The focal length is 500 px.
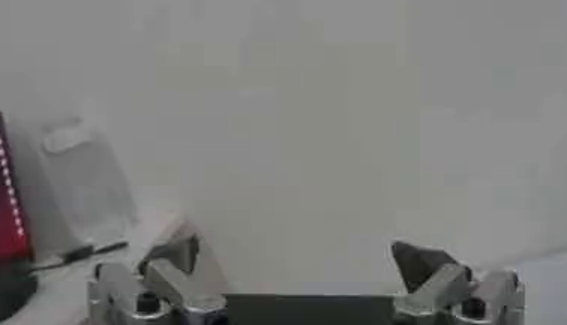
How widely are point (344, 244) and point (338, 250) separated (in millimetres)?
14

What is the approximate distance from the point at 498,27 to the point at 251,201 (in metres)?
0.427

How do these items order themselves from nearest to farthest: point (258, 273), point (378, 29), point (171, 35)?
point (378, 29)
point (171, 35)
point (258, 273)

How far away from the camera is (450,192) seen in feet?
2.311

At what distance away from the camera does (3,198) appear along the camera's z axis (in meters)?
0.810

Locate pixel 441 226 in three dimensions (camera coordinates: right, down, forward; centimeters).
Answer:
(22.7, 9.1, 72.2)

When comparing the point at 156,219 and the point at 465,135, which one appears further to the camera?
the point at 156,219

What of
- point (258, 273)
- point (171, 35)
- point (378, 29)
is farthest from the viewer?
point (258, 273)

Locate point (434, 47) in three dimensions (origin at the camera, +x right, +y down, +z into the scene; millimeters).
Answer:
(201, -154, 654)

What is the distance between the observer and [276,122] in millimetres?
729

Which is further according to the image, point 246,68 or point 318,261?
point 318,261

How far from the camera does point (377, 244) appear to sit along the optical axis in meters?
0.750

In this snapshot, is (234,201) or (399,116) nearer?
(399,116)

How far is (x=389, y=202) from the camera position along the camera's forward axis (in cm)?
72.8

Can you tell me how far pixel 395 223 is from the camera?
2.411ft

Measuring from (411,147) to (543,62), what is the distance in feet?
0.654

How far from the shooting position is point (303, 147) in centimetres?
73.2

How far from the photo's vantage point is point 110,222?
0.805 m

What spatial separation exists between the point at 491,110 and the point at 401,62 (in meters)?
0.135

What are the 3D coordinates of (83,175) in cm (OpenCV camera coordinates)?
(-31.9, 2.1, 78.4)

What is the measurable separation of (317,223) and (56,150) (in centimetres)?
41.2

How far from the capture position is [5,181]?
80.8 centimetres

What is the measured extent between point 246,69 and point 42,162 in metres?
0.396
